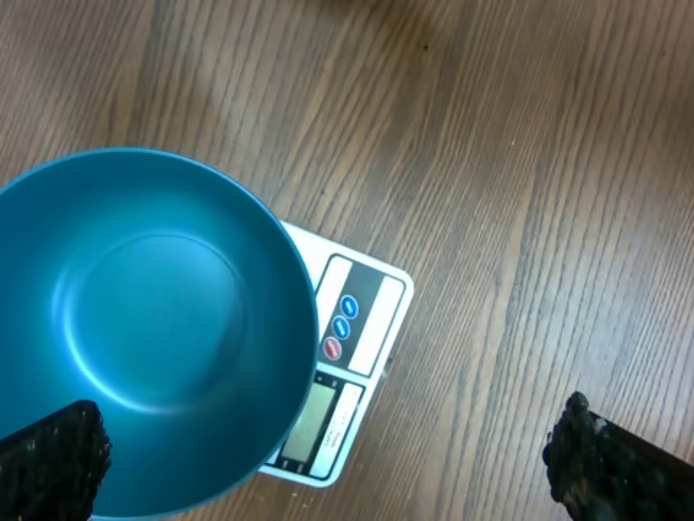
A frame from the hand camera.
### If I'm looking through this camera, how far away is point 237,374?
I'd estimate 270 mm.

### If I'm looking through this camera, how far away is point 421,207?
I'd estimate 325 mm.

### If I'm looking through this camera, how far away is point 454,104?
I'd estimate 326 mm.

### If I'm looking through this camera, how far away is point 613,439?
I'd estimate 80 mm.

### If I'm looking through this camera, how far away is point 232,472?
I'd estimate 220 mm.

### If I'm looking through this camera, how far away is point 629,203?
I'd estimate 346 mm.

